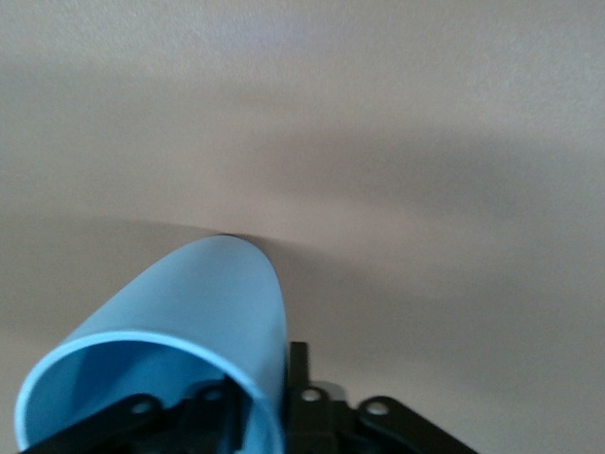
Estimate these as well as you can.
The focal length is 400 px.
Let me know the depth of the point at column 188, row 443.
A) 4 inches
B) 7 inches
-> A)
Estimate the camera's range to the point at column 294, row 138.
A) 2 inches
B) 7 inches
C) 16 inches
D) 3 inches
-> B)
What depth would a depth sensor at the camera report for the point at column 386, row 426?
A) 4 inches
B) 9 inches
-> A)
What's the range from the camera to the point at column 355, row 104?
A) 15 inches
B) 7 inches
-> B)
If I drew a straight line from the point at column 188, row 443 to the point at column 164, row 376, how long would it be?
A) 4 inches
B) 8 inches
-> A)
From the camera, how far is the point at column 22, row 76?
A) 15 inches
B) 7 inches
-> B)
